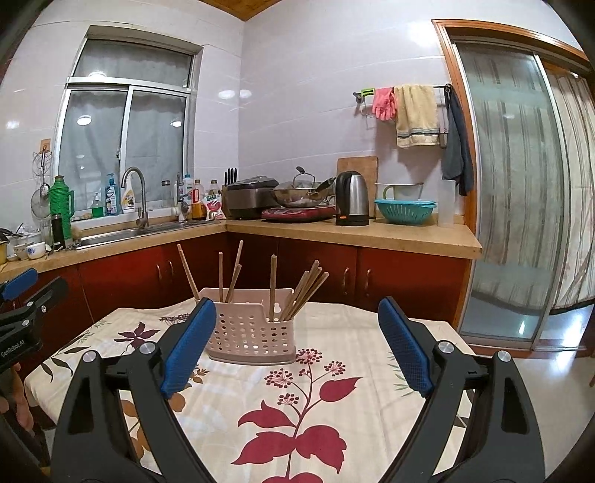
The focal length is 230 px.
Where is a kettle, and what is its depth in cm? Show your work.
Pixel: (350, 187)
Edges: (335, 198), (368, 198)
Size in the image = 368 − 335 = 33 px
Real size ≈ 14.0 cm
Distance from the camera = focal length × real size ÷ size in the image = 230 × 14.0 ÷ 33 = 97.6 cm
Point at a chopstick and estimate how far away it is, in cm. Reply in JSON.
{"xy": [271, 304], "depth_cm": 36.6}
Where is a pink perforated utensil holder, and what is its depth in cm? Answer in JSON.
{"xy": [244, 337], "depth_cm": 39.6}
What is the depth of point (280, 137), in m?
1.561
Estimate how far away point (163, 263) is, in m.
0.885
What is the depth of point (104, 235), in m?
0.931
